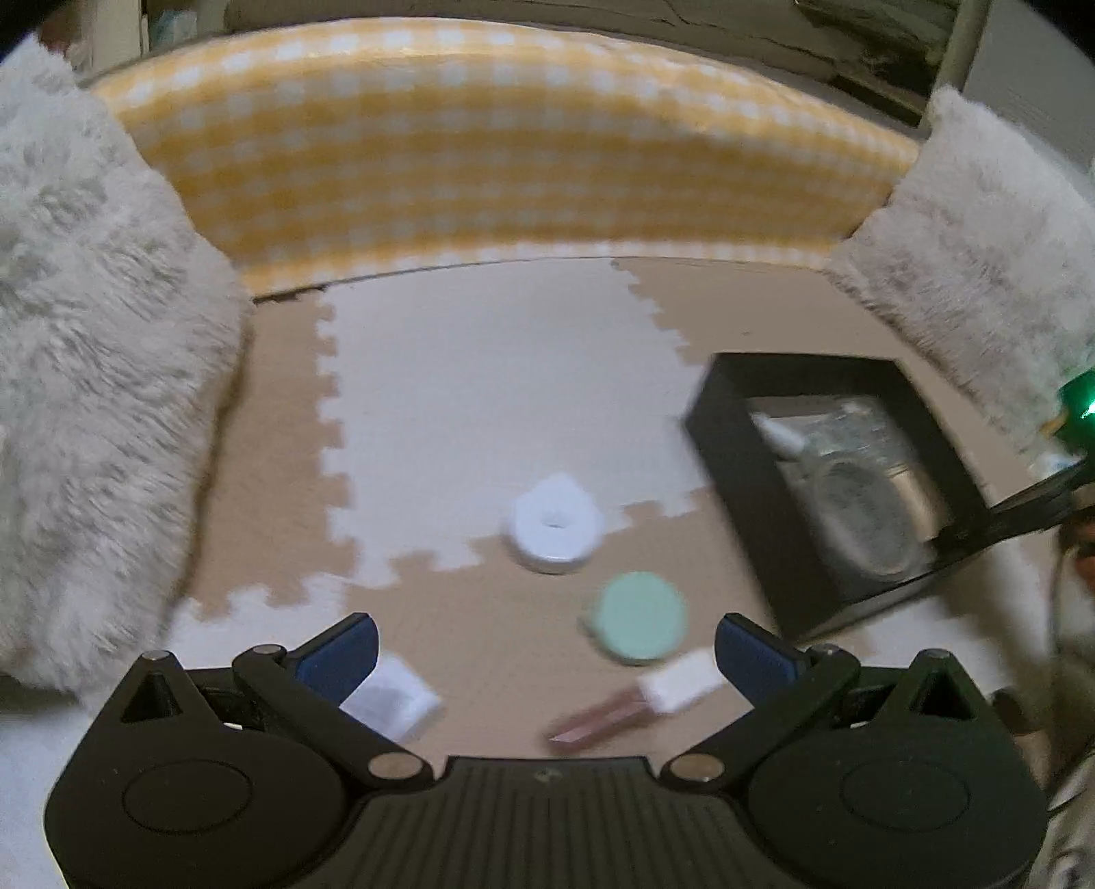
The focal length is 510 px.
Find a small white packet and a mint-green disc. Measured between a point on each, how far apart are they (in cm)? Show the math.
Small white packet: pixel (393, 701), depth ≈ 21.2 cm
Mint-green disc: pixel (636, 619), depth ≈ 25.9 cm
Offset in the image plane ≈ 12.0 cm
Depth offset = 25.9 − 21.2 = 4.7 cm
Distance = √(offset in the image plane² + depth offset²) = √(12.0² + 4.7²) = 12.9 cm
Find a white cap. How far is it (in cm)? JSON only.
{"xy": [556, 526], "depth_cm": 28.2}
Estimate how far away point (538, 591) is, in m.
0.28
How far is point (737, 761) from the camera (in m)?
0.06
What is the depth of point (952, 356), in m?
0.46
